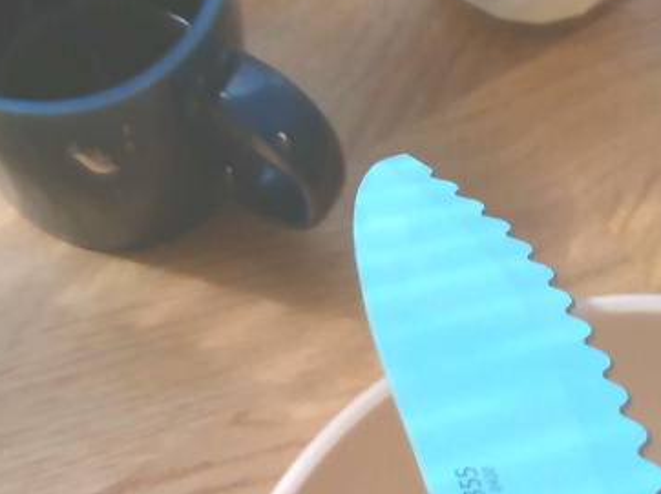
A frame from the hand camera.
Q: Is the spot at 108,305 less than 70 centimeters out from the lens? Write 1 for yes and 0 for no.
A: 1
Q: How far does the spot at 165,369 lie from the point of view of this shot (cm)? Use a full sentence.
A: The distance between the lens and the spot at 165,369 is 31.9 centimeters.
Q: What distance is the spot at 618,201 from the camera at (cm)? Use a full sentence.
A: The estimated depth of the spot at 618,201 from the camera is 34.1 centimeters.
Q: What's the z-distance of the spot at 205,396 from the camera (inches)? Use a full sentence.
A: The distance from the camera to the spot at 205,396 is 12.5 inches.
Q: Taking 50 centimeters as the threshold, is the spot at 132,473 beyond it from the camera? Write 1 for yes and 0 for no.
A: 0
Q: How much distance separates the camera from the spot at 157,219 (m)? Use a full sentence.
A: The distance between the lens and the spot at 157,219 is 0.312 meters.
